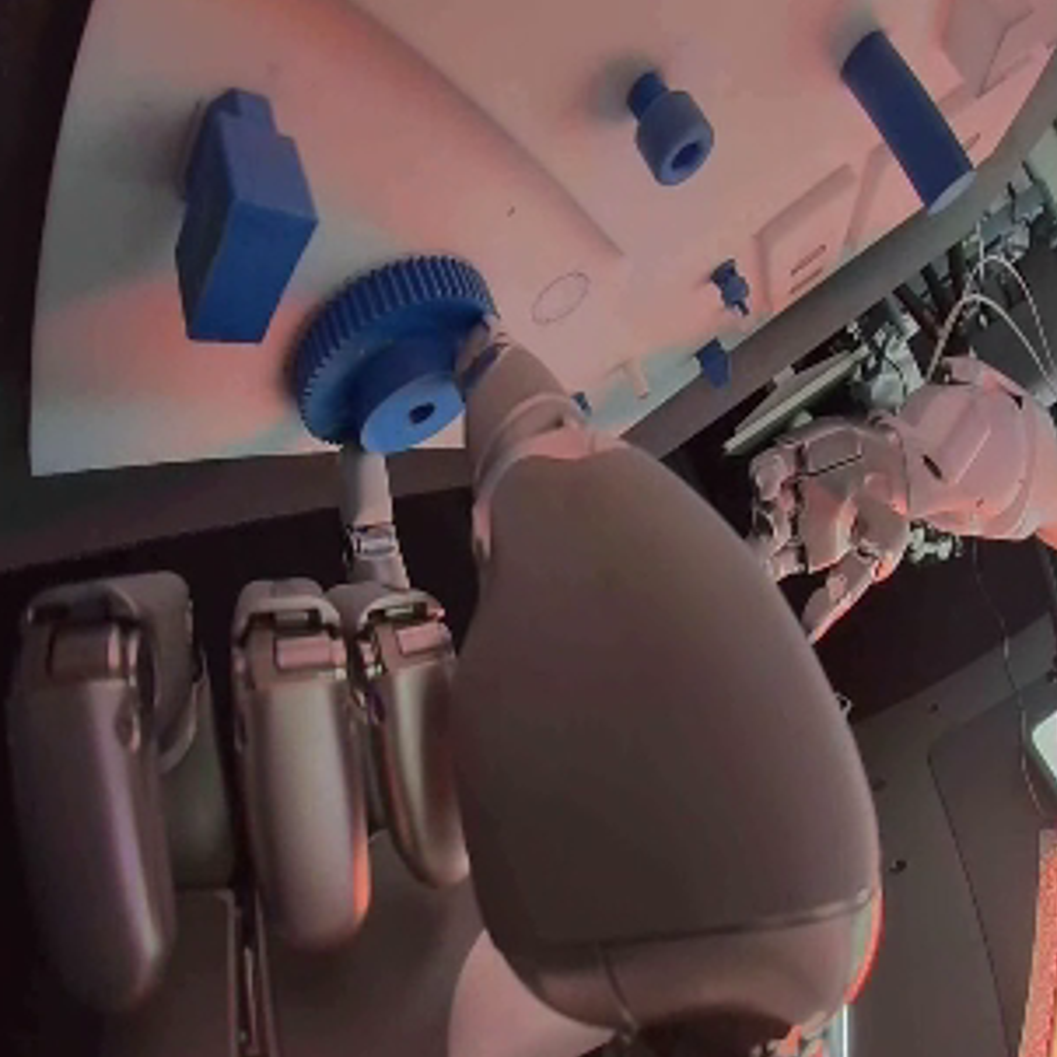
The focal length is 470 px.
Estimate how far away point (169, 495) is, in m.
0.147
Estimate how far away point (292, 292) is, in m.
0.095
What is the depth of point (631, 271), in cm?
16.2
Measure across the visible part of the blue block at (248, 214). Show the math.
Physical size ≈ 3.2 cm
Edges: (235, 345), (261, 94)
Size in pixels = √((261 − 235)² + (345 − 94)²) = 252 px
